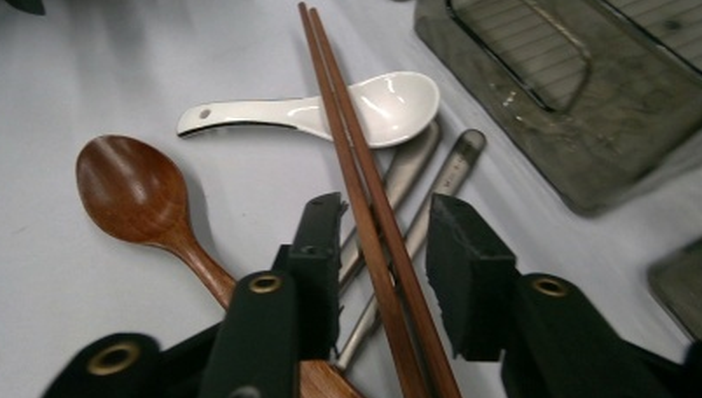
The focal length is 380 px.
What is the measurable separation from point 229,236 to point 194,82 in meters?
0.107

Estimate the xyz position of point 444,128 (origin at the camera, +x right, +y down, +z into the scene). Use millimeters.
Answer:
(47, -35, 190)

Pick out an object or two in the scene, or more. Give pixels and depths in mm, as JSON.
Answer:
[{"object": "glossy white spoon", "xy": [304, 114], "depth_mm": 186}, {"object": "warm brown wooden spoon", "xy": [138, 192], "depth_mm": 166}, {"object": "chopsticks", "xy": [353, 150], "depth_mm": 172}]

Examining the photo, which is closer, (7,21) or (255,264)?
(255,264)

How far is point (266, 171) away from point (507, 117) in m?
0.117

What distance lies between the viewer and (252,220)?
0.562 feet

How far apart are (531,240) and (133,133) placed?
0.205 metres

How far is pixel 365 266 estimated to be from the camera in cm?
15.6

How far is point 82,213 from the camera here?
0.590 ft

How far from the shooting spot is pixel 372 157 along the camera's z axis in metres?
0.168

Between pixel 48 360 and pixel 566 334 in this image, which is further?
pixel 48 360

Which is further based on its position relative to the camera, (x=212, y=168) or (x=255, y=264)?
(x=212, y=168)

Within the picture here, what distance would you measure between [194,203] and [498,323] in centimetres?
14.8

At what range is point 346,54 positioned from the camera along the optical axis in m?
0.223

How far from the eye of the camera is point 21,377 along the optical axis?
0.144m

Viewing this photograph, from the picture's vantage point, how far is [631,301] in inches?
5.65

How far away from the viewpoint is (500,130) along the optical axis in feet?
0.615

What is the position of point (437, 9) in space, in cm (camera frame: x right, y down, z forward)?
(4.4, -9.7, 19.4)
